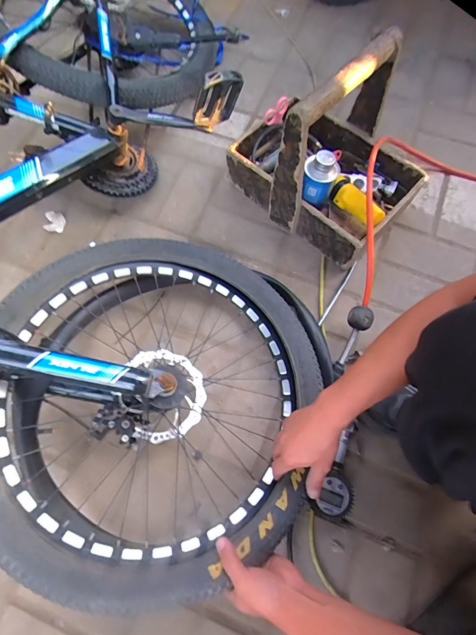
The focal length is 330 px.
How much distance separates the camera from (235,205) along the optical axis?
29.01 inches

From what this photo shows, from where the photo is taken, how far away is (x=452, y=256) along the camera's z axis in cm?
70.3

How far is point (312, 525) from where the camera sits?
53.9 cm

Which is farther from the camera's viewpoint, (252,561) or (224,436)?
(224,436)

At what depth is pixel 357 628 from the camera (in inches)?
12.98

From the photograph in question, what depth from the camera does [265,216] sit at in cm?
73.4

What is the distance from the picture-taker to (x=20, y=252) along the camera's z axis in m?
0.70

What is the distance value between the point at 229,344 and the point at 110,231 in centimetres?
37.1

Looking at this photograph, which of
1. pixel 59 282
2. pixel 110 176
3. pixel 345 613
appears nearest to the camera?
pixel 345 613

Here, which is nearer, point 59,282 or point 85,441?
point 59,282

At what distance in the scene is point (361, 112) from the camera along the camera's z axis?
0.63m

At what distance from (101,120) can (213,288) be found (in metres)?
0.45

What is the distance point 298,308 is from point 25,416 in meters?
0.48

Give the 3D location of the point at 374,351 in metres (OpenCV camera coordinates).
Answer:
(0.171, 0.042, 0.410)

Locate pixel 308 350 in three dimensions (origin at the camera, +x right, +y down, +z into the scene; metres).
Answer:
(0.124, 0.058, 0.579)

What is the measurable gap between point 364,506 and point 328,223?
497 millimetres

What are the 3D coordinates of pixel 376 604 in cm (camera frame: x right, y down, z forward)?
(21.3, 44.1, 50.3)

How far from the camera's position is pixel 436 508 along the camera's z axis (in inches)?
21.58

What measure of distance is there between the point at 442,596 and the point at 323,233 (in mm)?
627

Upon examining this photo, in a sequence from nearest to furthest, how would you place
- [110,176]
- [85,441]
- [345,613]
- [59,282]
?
[345,613], [59,282], [85,441], [110,176]

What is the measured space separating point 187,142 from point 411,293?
61.9 cm

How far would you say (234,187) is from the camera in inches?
29.38

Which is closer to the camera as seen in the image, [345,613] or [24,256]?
[345,613]
